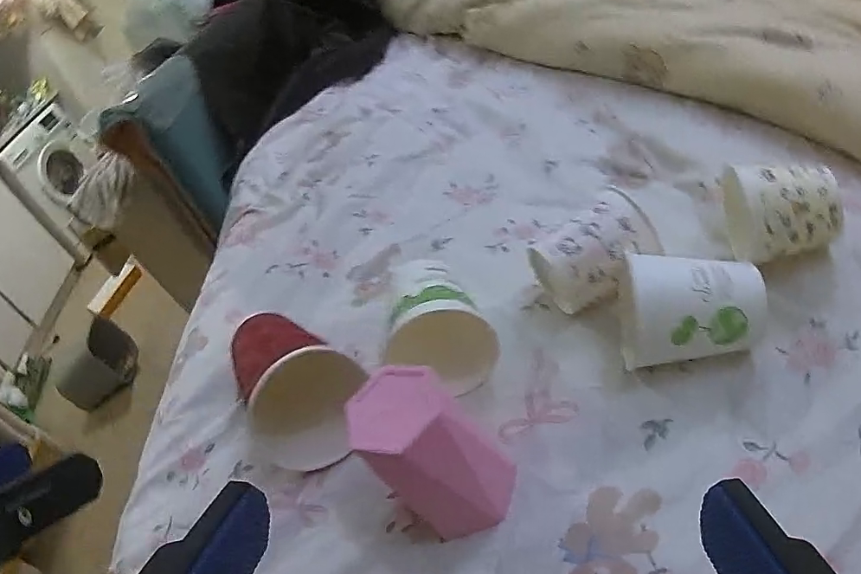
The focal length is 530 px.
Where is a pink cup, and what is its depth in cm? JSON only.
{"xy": [411, 432], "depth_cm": 23.1}
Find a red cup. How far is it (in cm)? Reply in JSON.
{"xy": [296, 385], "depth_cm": 31.1}
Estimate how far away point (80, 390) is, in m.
1.255
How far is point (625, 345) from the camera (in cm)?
32.3
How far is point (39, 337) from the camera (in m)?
1.866
